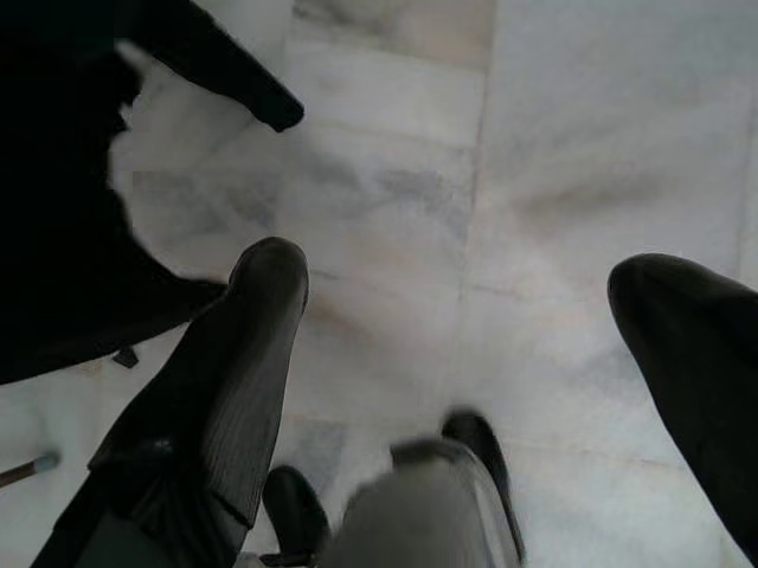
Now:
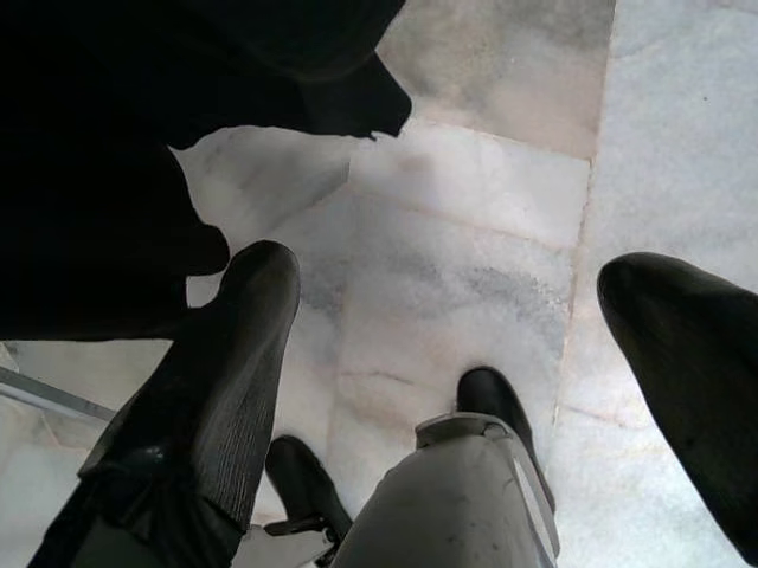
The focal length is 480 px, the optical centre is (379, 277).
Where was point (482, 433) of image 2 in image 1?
moved
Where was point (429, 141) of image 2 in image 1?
[346, 64]
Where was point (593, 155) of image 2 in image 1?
[488, 67]
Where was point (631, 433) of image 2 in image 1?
[527, 305]
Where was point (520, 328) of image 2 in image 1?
[429, 220]
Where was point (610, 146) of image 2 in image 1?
[500, 58]
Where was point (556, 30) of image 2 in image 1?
out of view
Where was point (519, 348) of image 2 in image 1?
[429, 238]
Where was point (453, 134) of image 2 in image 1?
[367, 57]
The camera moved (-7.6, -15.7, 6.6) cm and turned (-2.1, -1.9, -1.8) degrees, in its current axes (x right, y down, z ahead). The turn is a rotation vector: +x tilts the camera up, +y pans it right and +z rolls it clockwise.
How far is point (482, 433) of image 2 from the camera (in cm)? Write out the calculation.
Same point in image 1: it moved, so can't triangulate
Estimated depth ≈ 30.8 cm
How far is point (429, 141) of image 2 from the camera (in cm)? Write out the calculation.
Same point in image 1: (346, 64)
Lens distortion: small
Without the rotation = (346, 64) rotated by (2.1, 1.9, 1.8) degrees = (369, 42)
Parallax in y = 42 - 141 = -99 px
Pixels from centre = 42 - 277 = -235 px
Depth = (focal length · move down - pixels from centre · move ahead) / parallax = (480 · (-15.7) - (-235) · 6.6) / (-99) = (-7536 - (-1551)) / (-99) = -5985 / (-99) = 60.5 cm
